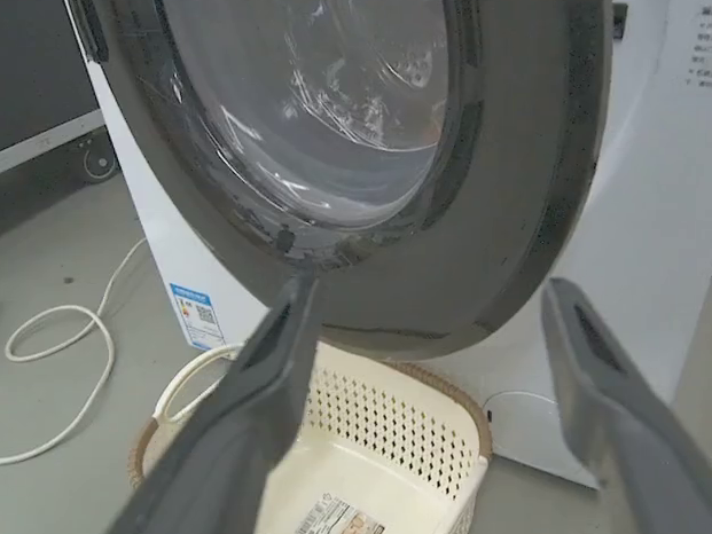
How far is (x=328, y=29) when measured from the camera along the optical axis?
46.9cm

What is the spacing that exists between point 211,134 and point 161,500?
1.658 feet

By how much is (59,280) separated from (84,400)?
353 millimetres

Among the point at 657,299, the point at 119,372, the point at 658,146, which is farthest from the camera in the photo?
the point at 119,372

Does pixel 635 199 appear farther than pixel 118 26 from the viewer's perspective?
No

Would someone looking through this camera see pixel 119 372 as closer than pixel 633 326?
No

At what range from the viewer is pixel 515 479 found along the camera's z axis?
1.994 feet

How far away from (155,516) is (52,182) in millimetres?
1577

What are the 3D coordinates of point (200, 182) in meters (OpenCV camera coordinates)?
(-0.147, -0.080, 0.551)

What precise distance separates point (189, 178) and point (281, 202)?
0.326ft

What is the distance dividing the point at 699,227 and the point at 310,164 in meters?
0.33

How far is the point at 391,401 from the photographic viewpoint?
60.0 centimetres

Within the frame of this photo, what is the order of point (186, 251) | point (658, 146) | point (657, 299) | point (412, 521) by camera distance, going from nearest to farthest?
point (658, 146)
point (657, 299)
point (412, 521)
point (186, 251)

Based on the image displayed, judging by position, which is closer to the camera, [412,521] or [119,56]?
[119,56]

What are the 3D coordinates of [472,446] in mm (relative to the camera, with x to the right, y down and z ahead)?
(108, 166, 511)

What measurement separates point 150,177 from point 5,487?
16.27 inches

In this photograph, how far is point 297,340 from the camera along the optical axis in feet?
0.31

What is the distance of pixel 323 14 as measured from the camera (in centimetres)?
46.5

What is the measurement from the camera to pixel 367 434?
2.125 ft

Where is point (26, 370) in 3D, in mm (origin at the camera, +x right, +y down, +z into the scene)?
(-482, 153, 873)

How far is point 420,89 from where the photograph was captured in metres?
0.45

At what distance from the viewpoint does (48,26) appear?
3.848ft

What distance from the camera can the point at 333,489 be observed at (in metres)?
0.63
